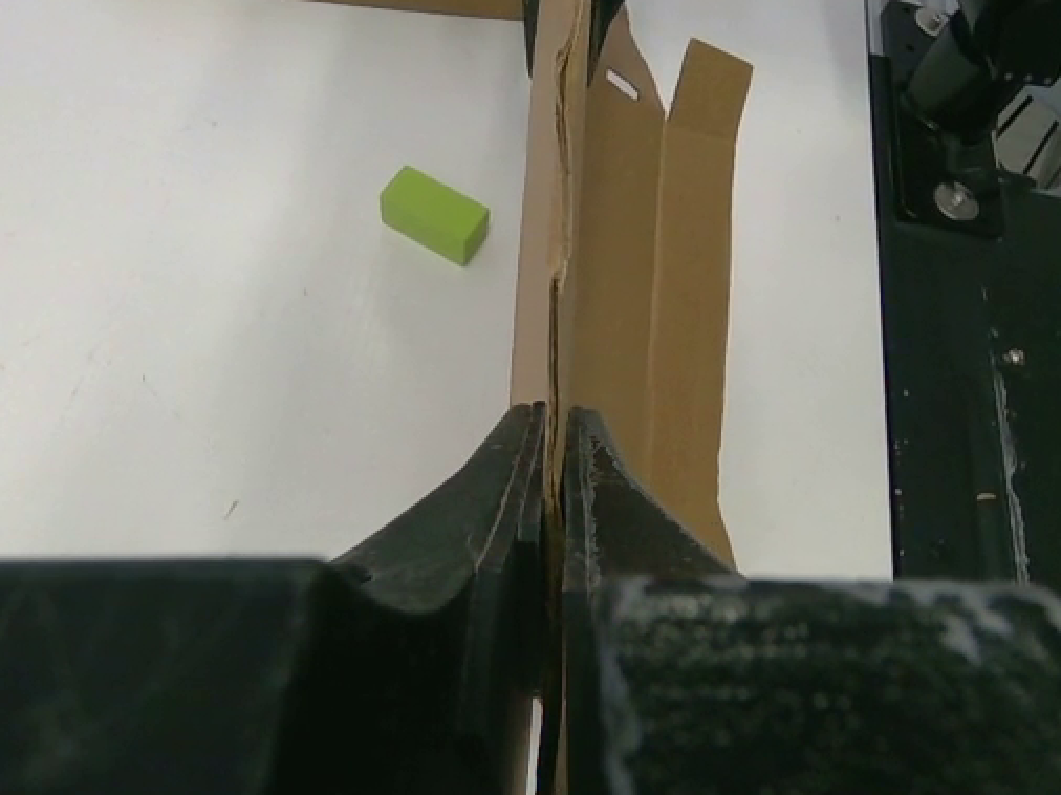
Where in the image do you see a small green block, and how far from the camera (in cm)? (435, 215), 40.5 centimetres
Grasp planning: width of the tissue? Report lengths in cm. Can't see any tissue.
